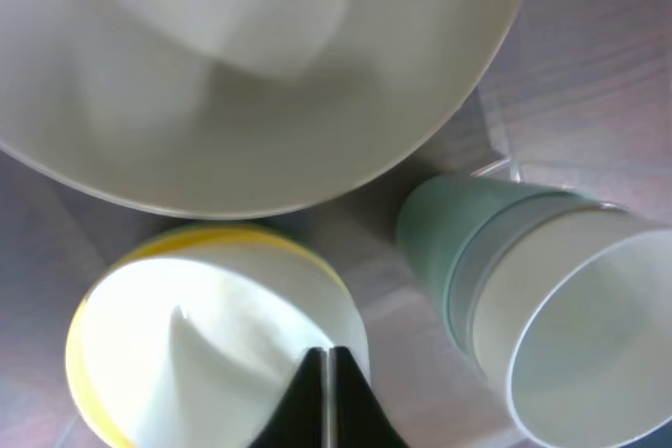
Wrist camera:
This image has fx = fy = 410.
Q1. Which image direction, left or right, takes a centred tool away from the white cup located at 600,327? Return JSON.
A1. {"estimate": "left"}

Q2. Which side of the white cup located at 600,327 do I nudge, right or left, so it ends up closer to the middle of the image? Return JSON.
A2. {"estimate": "right"}

